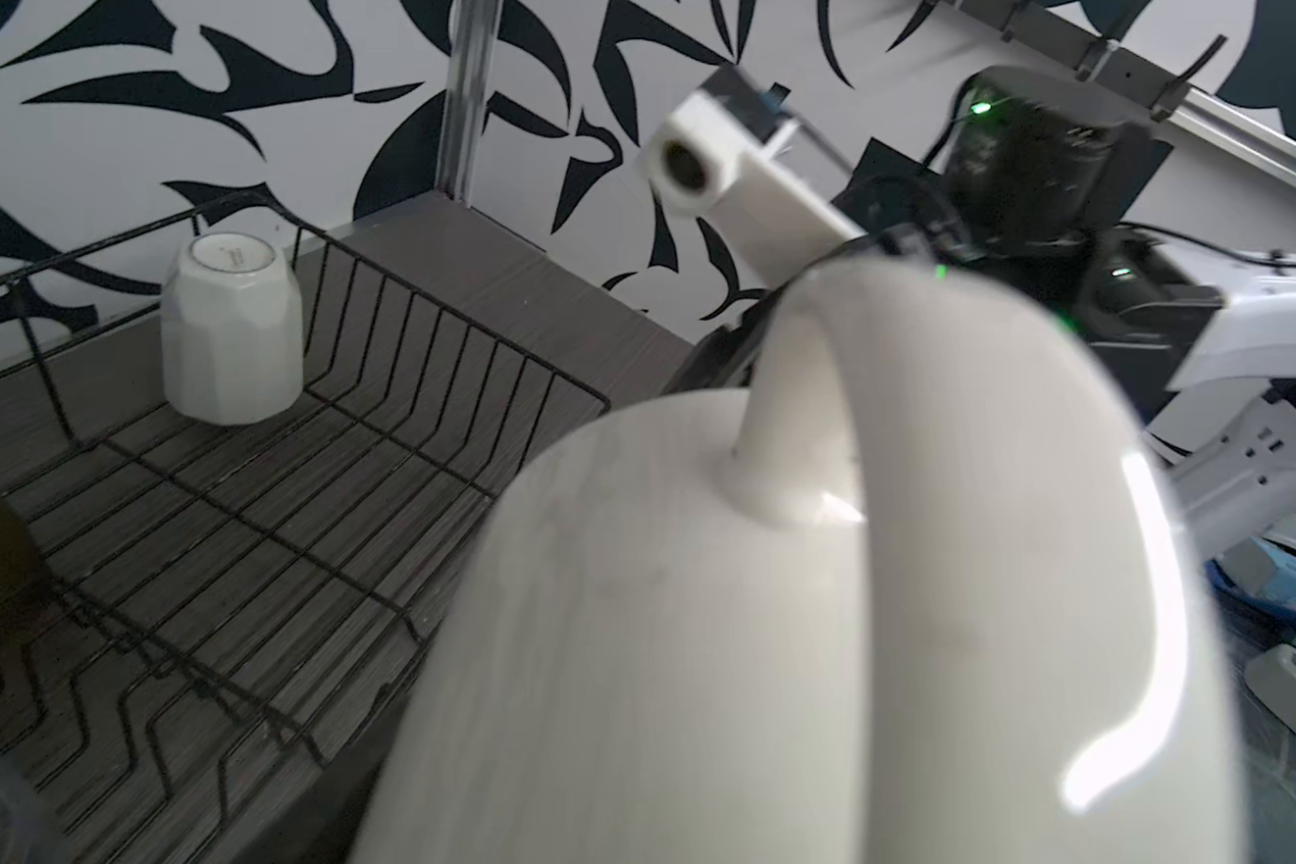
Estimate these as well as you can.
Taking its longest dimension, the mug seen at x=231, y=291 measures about 128 mm.
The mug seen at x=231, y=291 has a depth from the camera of 425 mm.
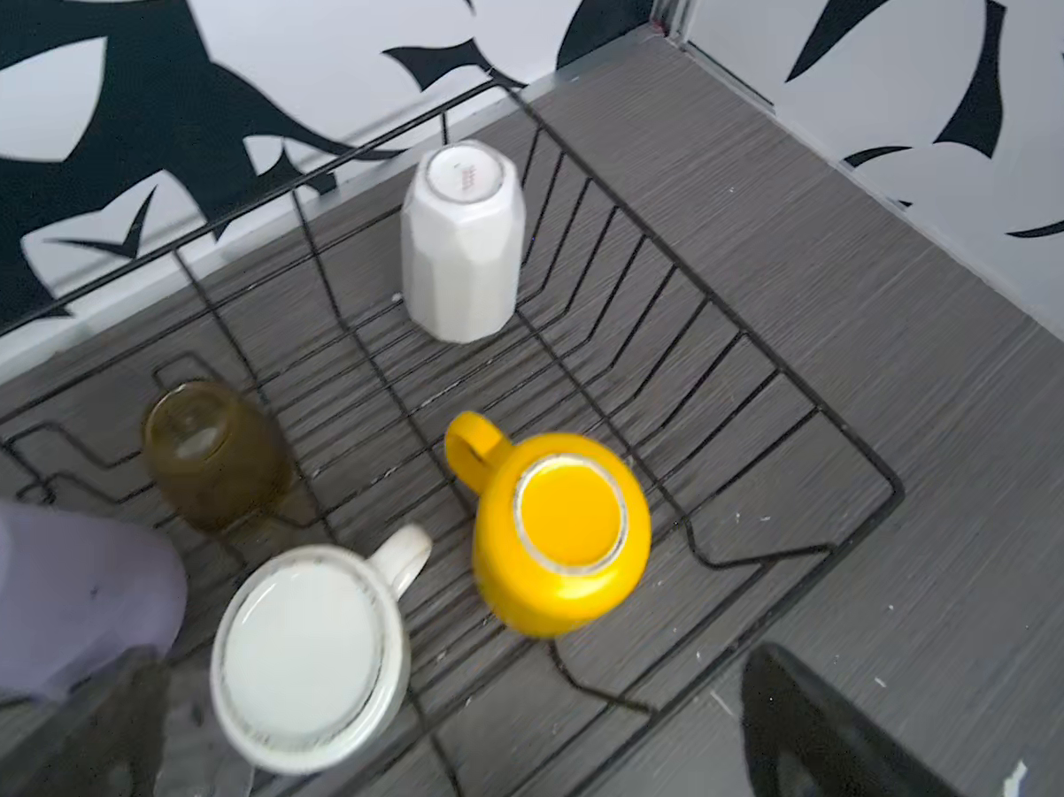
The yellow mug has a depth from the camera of 266 mm.
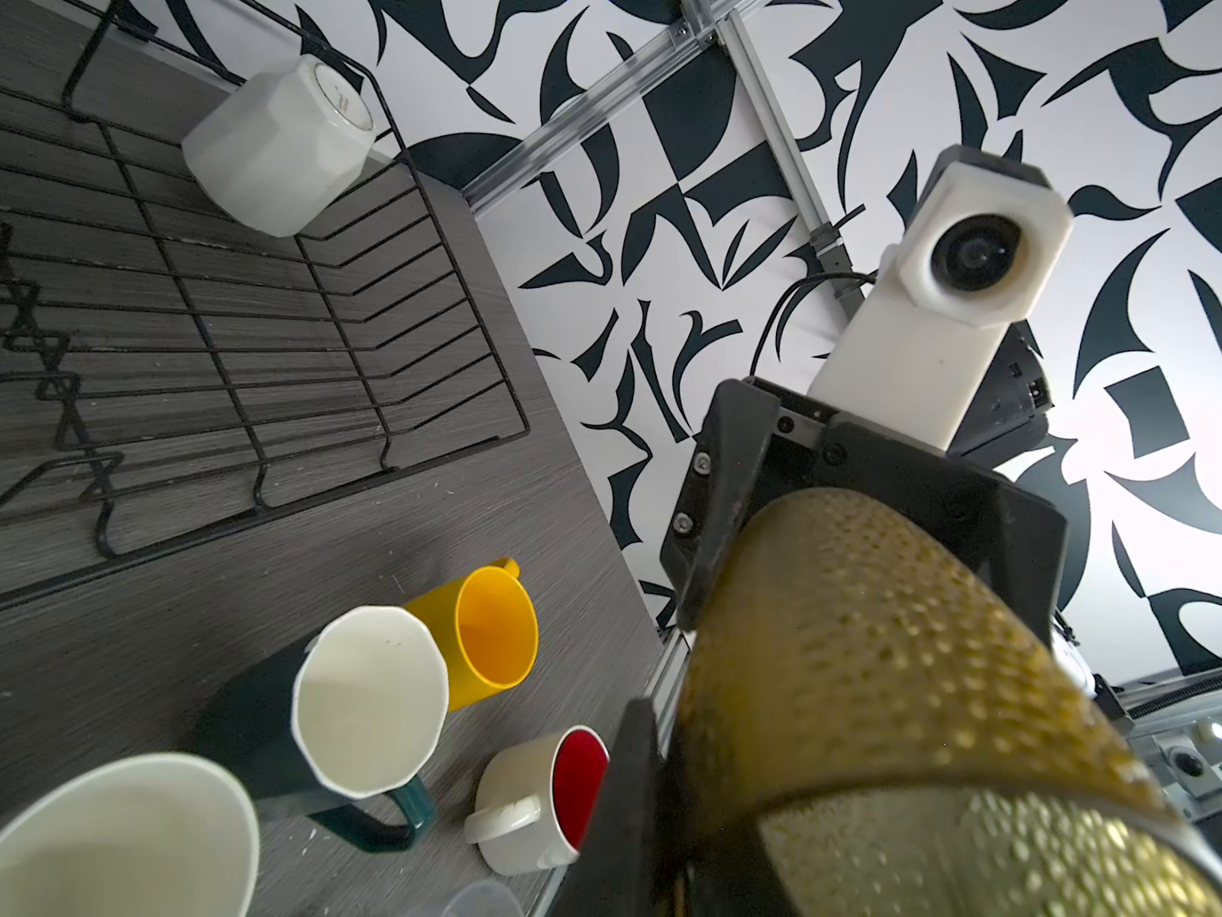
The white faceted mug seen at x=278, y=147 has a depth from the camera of 356 mm.
